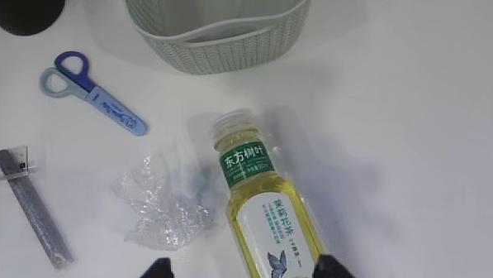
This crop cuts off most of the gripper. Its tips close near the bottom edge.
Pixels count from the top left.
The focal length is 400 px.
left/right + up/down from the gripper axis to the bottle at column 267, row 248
right by 2.3 cm, then down by 9.3 cm
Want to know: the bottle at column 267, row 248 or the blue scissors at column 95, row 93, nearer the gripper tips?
bottle
